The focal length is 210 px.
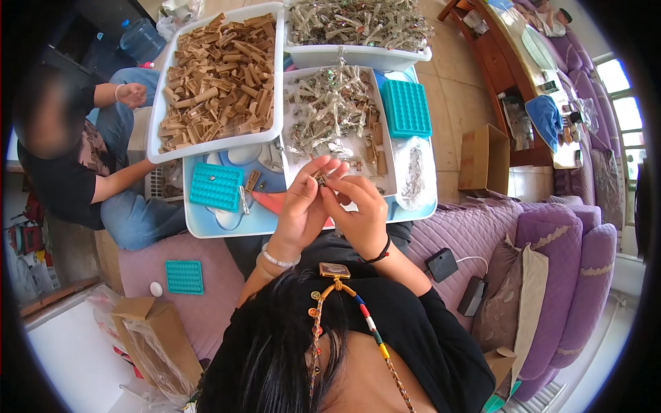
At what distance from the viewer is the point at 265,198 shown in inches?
16.64

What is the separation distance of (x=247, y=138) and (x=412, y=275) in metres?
0.348

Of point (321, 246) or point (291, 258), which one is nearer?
point (291, 258)

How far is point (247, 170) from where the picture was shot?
0.424 m

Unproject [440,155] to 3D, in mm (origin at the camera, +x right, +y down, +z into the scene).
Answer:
(621, -304, 1042)

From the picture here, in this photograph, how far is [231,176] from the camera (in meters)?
0.412

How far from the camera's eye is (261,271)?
1.009 feet

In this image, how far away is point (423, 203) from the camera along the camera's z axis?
1.393ft

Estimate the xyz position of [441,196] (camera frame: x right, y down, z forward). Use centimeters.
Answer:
(62.3, -7.6, 105.3)

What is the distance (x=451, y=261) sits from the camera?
0.496 m

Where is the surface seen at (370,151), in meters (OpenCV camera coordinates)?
(0.087, -0.124, 0.426)

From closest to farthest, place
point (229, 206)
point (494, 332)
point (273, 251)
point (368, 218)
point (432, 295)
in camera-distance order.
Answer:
point (368, 218), point (273, 251), point (432, 295), point (229, 206), point (494, 332)

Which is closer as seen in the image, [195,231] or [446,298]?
[195,231]

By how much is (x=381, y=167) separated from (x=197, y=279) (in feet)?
1.806

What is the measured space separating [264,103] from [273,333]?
356 mm

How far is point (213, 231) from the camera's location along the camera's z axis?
42.2 cm

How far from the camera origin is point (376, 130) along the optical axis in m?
0.422

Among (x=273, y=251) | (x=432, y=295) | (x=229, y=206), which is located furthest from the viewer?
(x=229, y=206)

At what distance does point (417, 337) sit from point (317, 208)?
0.211 meters

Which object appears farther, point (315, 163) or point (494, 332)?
point (494, 332)

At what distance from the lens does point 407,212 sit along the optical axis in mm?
434

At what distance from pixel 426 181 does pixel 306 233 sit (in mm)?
306

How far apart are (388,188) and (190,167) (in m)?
0.452
